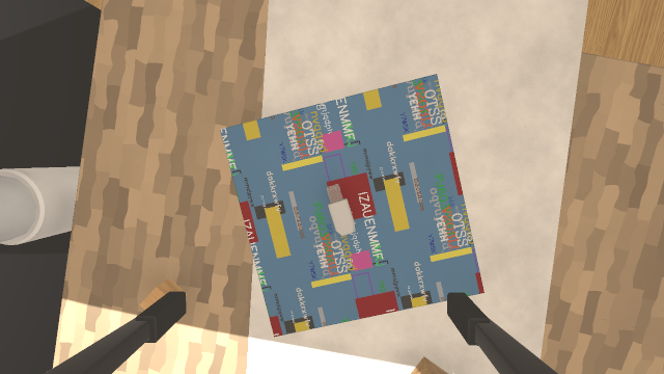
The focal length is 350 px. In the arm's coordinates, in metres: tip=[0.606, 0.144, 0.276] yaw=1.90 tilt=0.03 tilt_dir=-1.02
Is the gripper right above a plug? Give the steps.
Plug: at (340, 211)
Spot straight below the gripper: (335, 219)
Error right in the image ≈ 0.004 m
Error up in the image ≈ 0.007 m
Image right, in the arm's axes = (cos(yaw), sin(yaw)) = (cos(1.90), sin(1.90)) = (-0.323, 0.946)
Image up, in the arm's axes = (-sin(yaw), cos(yaw)) = (-0.946, -0.323)
Move = error right * image right + error up * image up = 0.004 * (-0.323, 0.946) + 0.007 * (-0.946, -0.323) = (-0.008, 0.002) m
Target = tip + move = (0.606, 0.144) + (-0.008, 0.002) = (0.598, 0.146) m
Length of the move = sqrt((-0.008)^2 + 0.002^2) = 0.008 m
Lined up (within 0.02 m)? 0.008 < 0.02, so yes
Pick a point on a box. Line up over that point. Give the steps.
Box: at (383, 193)
Spot straight below the gripper: (335, 219)
Error right in the image ≈ 0.043 m
Error up in the image ≈ 0.022 m
Image right, in the arm's axes = (cos(yaw), sin(yaw)) = (cos(1.90), sin(1.90)) = (-0.323, 0.946)
Image up, in the arm's axes = (-sin(yaw), cos(yaw)) = (-0.946, -0.323)
Move = error right * image right + error up * image up = 0.043 * (-0.323, 0.946) + 0.022 * (-0.946, -0.323) = (-0.035, 0.034) m
Target = tip + move = (0.606, 0.144) + (-0.035, 0.034) = (0.571, 0.178) m
Length of the move = sqrt((-0.035)^2 + 0.034^2) = 0.049 m
Lined up before the move (within 0.02 m)? 0.049 >= 0.02, so no
